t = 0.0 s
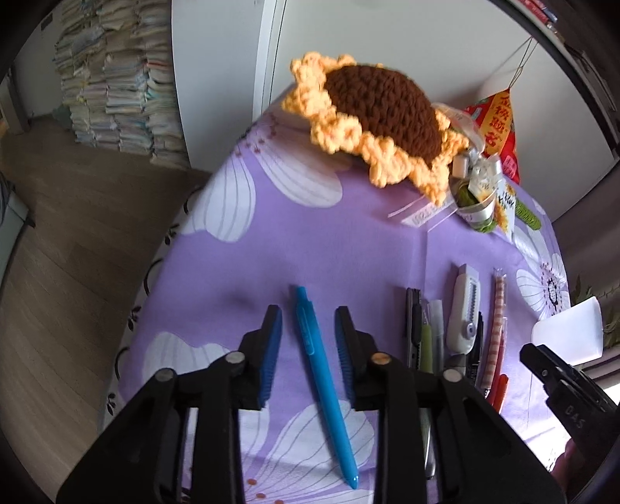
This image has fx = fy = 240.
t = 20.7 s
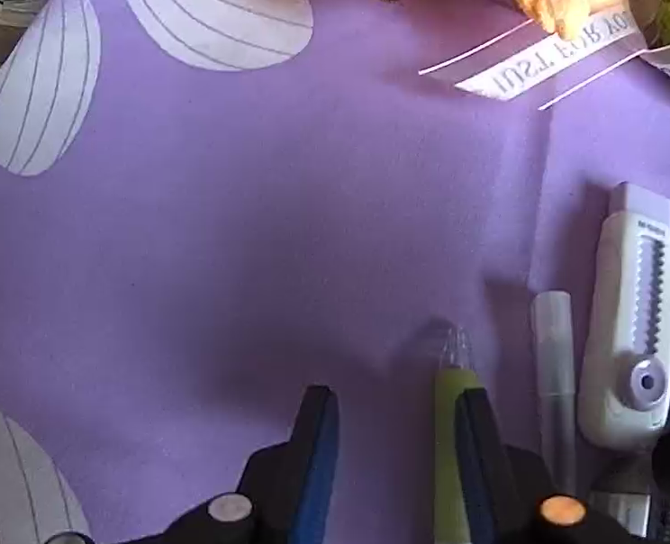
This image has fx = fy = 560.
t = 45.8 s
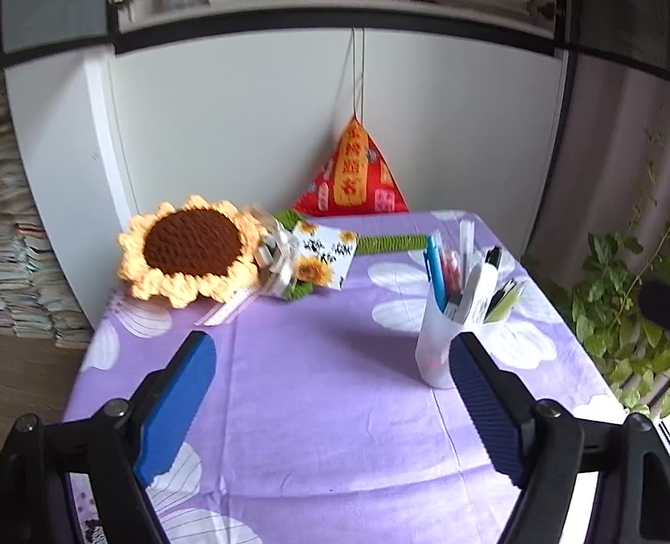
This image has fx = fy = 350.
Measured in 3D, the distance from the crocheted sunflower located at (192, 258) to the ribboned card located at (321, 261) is 15.8 cm.
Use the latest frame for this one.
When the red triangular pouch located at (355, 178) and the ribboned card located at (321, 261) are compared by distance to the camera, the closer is the ribboned card.
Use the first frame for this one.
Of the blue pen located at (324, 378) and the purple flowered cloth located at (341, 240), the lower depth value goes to the blue pen.
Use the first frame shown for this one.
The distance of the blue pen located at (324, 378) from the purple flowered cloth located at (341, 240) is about 9.7 cm.
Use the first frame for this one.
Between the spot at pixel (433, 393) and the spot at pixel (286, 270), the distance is 11.6 cm.
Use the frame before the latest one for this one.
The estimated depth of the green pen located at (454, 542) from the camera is 12.0 cm.
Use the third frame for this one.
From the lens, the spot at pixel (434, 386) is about 32.3 cm away.
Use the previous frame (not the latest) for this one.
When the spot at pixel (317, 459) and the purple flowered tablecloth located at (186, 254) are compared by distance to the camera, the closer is the spot at pixel (317, 459).
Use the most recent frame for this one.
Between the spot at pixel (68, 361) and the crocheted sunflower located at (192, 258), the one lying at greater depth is the spot at pixel (68, 361).
